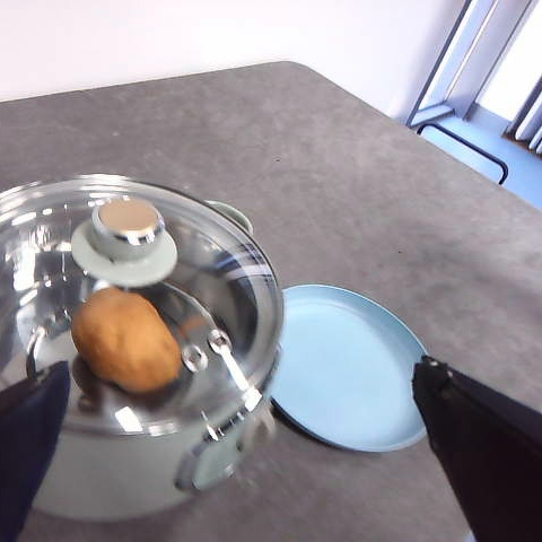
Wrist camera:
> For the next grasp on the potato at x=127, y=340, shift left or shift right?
left
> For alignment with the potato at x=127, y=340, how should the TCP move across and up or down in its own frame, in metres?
0.088 left, 0.110 down
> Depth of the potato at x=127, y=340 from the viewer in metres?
0.383
